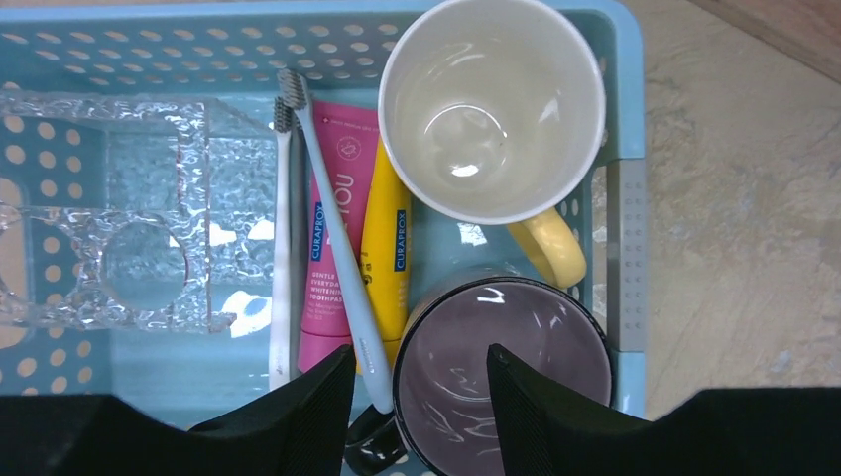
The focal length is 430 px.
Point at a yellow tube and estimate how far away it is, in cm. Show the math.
Location: (387, 232)
Edge pixels: (361, 251), (409, 253)
Size in the image = sqrt((409 - 361)^2 + (253 - 251)^2) = 48 px
Physical size: about 2.5 cm
Distance from the camera = focal length * physical size / size in the image = 430 * 2.5 / 48 = 22.4 cm
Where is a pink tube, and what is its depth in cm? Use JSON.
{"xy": [345, 123], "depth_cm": 23.9}
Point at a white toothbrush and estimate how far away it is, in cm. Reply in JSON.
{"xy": [369, 347], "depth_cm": 21.7}
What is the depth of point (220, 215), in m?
0.26
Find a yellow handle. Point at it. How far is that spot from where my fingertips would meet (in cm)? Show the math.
Where the fingertips would meet: pixel (421, 349), depth: about 14.6 cm
Yellow handle: pixel (547, 227), depth: about 16.3 cm
Forward = object depth - fingertip depth = 16.3 - 14.6 = 1.7 cm
Right of the fingertips: about 4.8 cm
Down from the fingertips: about -4.2 cm
Distance = sqrt(forward^2 + right^2 + down^2) = sqrt(1.7^2 + 4.8^2 + (-4.2)^2) = 6.6 cm
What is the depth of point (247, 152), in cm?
25.3
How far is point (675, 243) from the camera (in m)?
0.26
